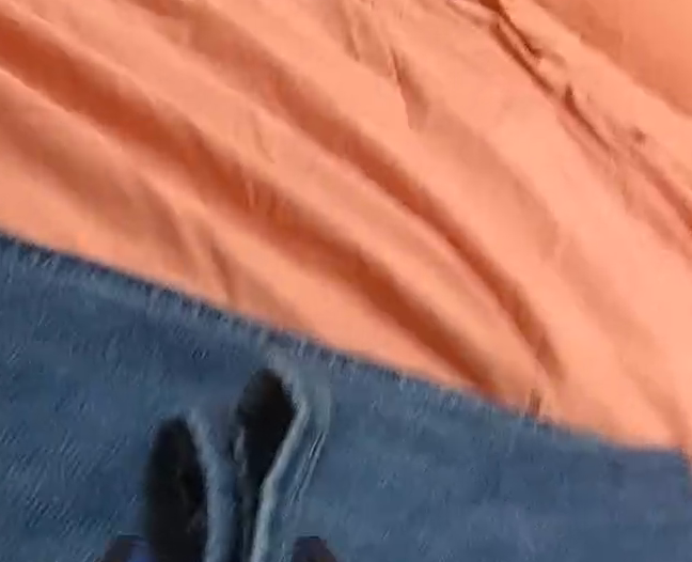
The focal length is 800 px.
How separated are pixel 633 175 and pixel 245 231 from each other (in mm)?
564

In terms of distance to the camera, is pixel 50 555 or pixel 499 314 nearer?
pixel 50 555

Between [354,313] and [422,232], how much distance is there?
6.8 centimetres

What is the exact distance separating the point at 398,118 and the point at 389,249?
6.64 inches

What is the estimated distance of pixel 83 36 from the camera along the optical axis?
32.9 cm

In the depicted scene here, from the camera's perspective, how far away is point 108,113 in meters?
0.30

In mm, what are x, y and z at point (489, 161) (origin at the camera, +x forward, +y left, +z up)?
(494, -91, 75)

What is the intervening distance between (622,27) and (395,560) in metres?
1.02

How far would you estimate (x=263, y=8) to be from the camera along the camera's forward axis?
19.24 inches

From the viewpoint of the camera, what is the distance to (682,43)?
1143 millimetres

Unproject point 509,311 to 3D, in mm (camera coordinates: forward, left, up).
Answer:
(384, -80, -14)

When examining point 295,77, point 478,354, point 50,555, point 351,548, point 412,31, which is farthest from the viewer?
point 412,31

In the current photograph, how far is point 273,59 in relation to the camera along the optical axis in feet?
1.35

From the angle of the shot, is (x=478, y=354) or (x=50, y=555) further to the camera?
(x=478, y=354)

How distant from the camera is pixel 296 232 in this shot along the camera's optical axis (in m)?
0.32

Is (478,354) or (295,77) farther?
(295,77)

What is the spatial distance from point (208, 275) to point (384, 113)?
0.23 meters

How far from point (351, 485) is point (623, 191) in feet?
1.76

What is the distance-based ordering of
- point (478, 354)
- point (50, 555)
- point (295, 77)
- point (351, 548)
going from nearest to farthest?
point (50, 555) < point (351, 548) < point (478, 354) < point (295, 77)

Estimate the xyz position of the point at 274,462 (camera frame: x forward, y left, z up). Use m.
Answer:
(0.215, 0.019, -0.050)

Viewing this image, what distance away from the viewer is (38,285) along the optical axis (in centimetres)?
22.6

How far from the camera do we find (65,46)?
29.8 centimetres

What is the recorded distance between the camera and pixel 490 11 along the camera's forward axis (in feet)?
2.62
